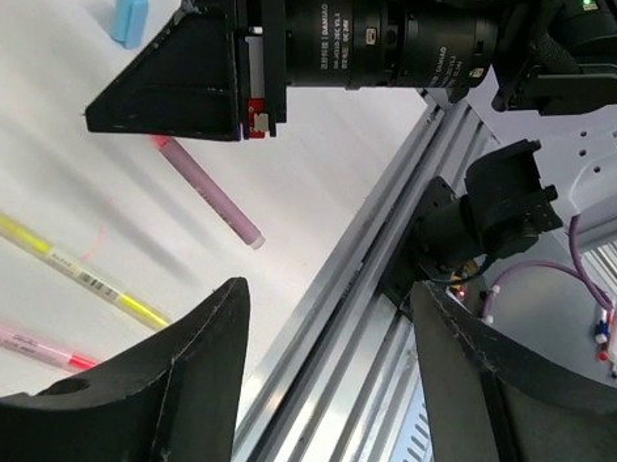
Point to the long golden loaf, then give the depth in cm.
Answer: I don't see any long golden loaf in this image.
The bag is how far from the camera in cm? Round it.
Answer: The camera can't see the bag from here.
